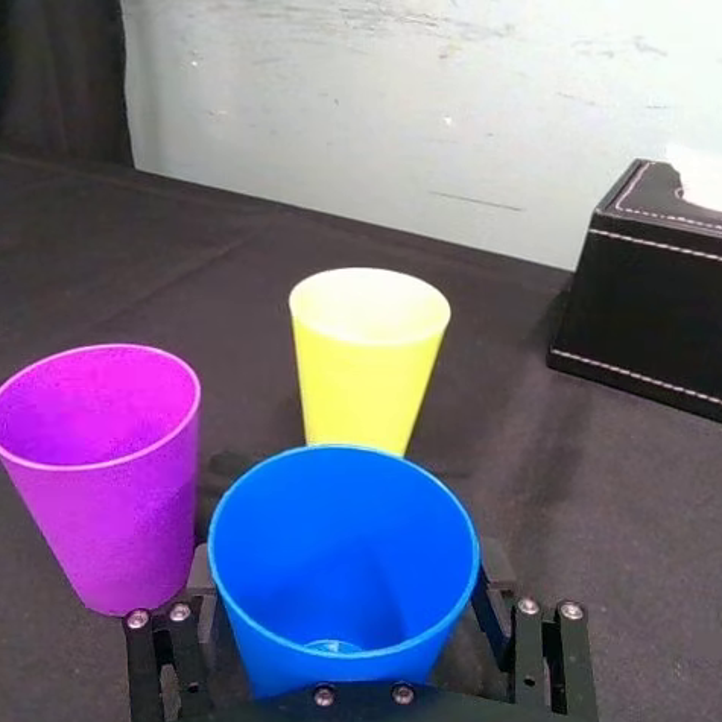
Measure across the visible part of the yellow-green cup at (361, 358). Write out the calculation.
Real span ≈ 5.4 cm
Endpoints: (295, 351), (433, 366)
Span in the image = sqrt((433 - 295)^2 + (366 - 351)^2) = 139 px
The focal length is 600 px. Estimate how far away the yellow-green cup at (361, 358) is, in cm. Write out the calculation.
Depth = focal length * real span / span in the image = 600 * 5.4 / 139 = 23.3 cm
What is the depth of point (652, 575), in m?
0.23
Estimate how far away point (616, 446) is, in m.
0.30
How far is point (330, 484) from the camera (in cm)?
17.5
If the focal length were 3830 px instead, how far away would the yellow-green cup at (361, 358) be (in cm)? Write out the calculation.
Depth = focal length * real span / span in the image = 3830 * 5.4 / 139 = 148.8 cm
